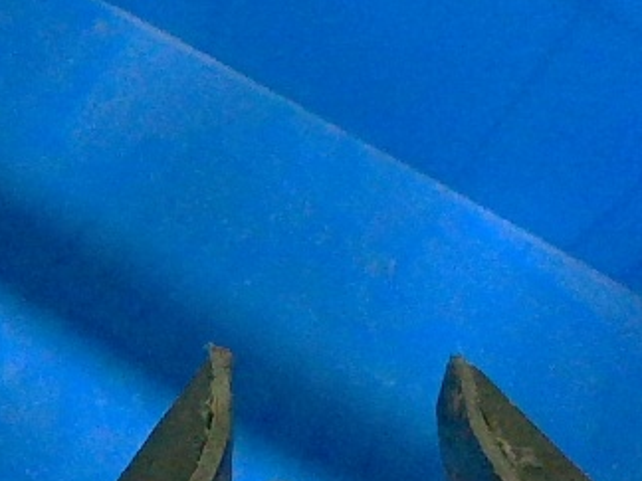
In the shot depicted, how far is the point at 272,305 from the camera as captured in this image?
350mm

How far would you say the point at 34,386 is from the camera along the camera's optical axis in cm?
30.5

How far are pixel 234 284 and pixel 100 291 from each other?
5.8 centimetres

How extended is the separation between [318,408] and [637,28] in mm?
190

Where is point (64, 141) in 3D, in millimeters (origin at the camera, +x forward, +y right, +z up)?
(361, -119, 46)

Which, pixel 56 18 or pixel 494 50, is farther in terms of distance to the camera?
pixel 56 18

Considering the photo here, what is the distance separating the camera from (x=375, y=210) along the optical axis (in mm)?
382

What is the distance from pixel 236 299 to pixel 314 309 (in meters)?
0.034

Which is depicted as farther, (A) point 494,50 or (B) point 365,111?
(B) point 365,111

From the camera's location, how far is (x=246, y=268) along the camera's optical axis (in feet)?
1.167

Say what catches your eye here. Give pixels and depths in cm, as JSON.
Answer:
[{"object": "box floor", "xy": [111, 250], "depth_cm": 34.4}]

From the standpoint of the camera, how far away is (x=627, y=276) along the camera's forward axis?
38.6 centimetres

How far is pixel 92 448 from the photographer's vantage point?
11.80 inches

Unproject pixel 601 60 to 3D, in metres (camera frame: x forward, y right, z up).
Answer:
(0.300, 0.103, 0.067)

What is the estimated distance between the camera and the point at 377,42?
0.339 meters

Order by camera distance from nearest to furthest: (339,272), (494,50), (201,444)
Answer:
(201,444), (494,50), (339,272)

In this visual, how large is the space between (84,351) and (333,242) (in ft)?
0.401

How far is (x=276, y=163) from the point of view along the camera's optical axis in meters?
0.382
